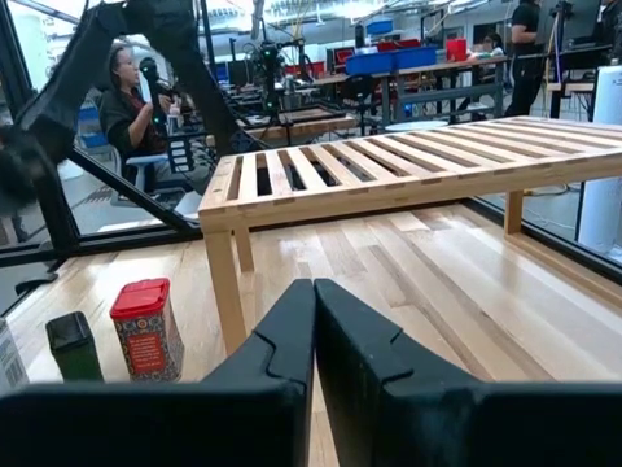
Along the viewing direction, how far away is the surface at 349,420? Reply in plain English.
Roughly 0.08 metres from the viewpoint.
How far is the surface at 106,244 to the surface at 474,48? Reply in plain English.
Straight line: 4.33 metres.
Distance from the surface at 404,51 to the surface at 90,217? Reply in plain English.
Around 3.75 metres.
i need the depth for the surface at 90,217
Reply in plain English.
About 0.81 metres from the camera.
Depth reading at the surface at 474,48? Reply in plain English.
Close to 4.17 metres.
